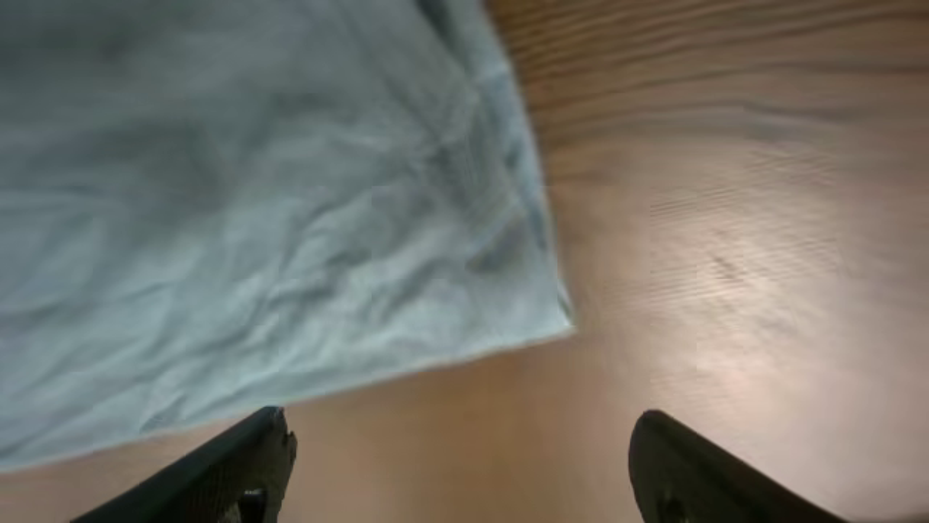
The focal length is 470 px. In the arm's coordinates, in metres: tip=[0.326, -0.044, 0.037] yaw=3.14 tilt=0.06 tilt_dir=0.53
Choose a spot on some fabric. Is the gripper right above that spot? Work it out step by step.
Fabric: pixel (276, 230)
Going straight down, the gripper lands at: (469, 310)
Offset right in the picture ≈ -0.053 m
Offset up in the picture ≈ 0.024 m
Picture right, in the arm's axes = (cos(yaw), sin(yaw)) = (cos(3.14), sin(3.14)) = (-1.000, 0.002)
Picture up, in the arm's axes = (-sin(yaw), cos(yaw)) = (-0.002, -1.000)
Move = offset right × picture right + offset up × picture up = -0.053 × (-1.000, 0.002) + 0.024 × (-0.002, -1.000) = (0.053, -0.024) m
Goal = tip + move = (0.326, -0.044) + (0.053, -0.024) = (0.379, -0.068) m
Length of the move = √(0.053² + (-0.024)²) = 0.058 m
Lined up (within 0.02 m)? 0.058 ≥ 0.02, so no
